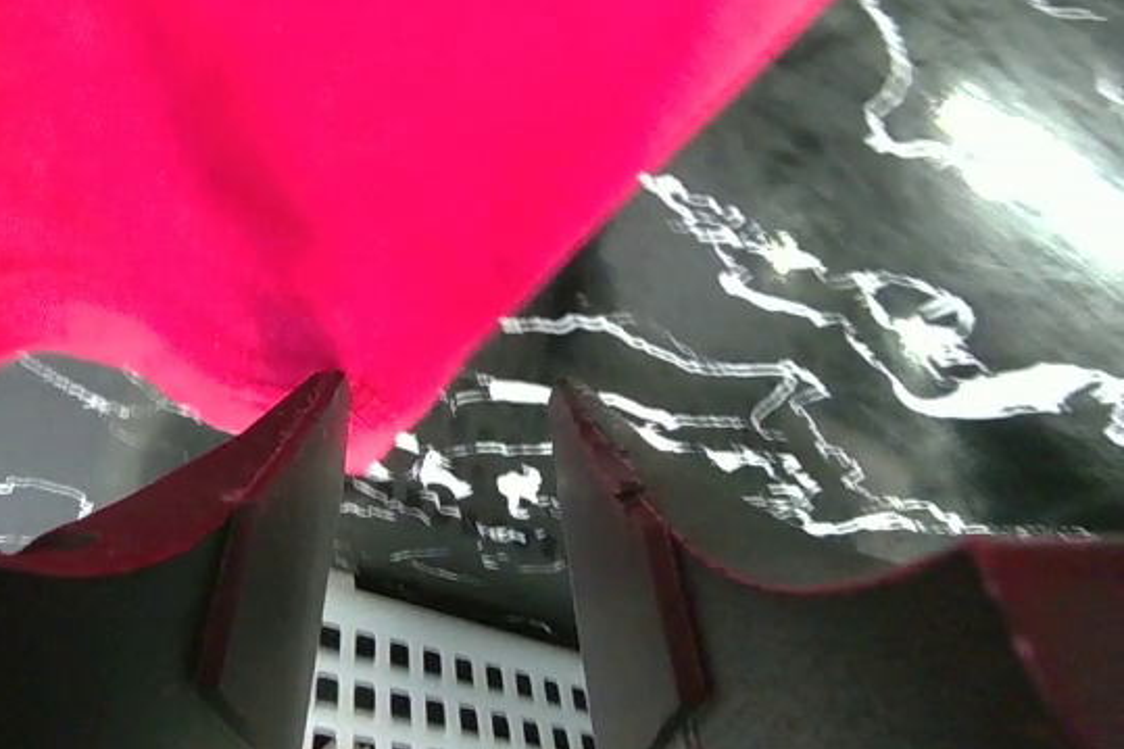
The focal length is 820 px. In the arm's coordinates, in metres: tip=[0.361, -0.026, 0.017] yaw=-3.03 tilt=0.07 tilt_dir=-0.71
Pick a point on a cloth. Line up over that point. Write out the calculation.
Cloth: at (228, 90)
Where the gripper would land: (450, 384)
Error right in the image ≈ -0.029 m
Error up in the image ≈ 0.062 m
Image right, in the arm's axes = (cos(yaw), sin(yaw)) = (cos(-3.03), sin(-3.03)) = (-0.994, -0.111)
Image up, in the arm's axes = (-sin(yaw), cos(yaw)) = (0.111, -0.994)
Move = error right × image right + error up × image up = -0.029 × (-0.994, -0.111) + 0.062 × (0.111, -0.994) = (0.036, -0.058) m
Goal = tip + move = (0.361, -0.026) + (0.036, -0.058) = (0.397, -0.084) m
Length of the move = √(0.036² + (-0.058)²) = 0.068 m
Lined up already (within 0.02 m)? 0.068 ≥ 0.02, so no
